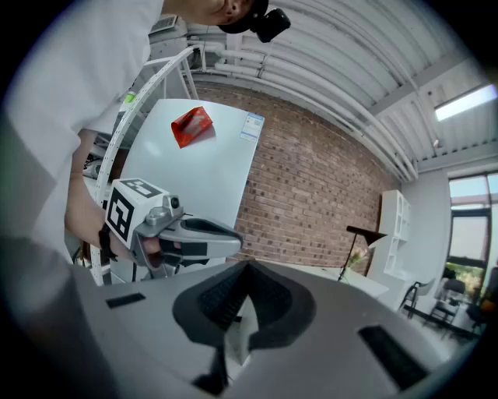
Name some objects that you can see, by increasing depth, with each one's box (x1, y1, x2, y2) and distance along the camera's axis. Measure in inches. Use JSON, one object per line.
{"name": "red plastic bag", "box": [171, 106, 212, 148], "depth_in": 14.6}
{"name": "white blue paper label", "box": [240, 113, 265, 143], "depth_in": 16.2}

